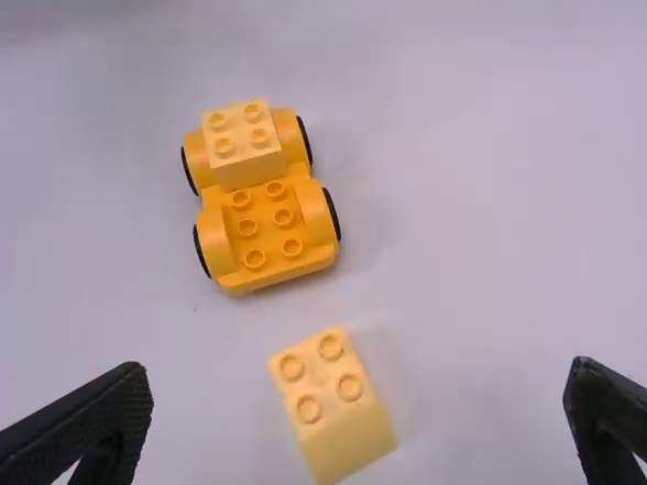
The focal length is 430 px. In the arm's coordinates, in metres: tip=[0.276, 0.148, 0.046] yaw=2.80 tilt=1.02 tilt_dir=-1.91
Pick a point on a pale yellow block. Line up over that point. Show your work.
Pale yellow block: pixel (338, 416)
Going straight down, the gripper lands at: (358, 426)
Gap right in the picture ≈ -0.008 m
Gap up in the picture ≈ 0.004 m
Picture right, in the arm's axes = (cos(yaw), sin(yaw)) = (cos(2.80), sin(2.80)) = (-0.942, 0.335)
Picture up, in the arm's axes = (-sin(yaw), cos(yaw)) = (-0.335, -0.942)
Move = gap right × picture right + gap up × picture up = -0.008 × (-0.942, 0.335) + 0.004 × (-0.335, -0.942) = (0.006, -0.006) m
New position = tip + move = (0.276, 0.148) + (0.006, -0.006) = (0.282, 0.142) m
Length of the move = √(0.006² + (-0.006)²) = 0.008 m
Already lined up (within 0.02 m)? 0.008 < 0.02, so yes
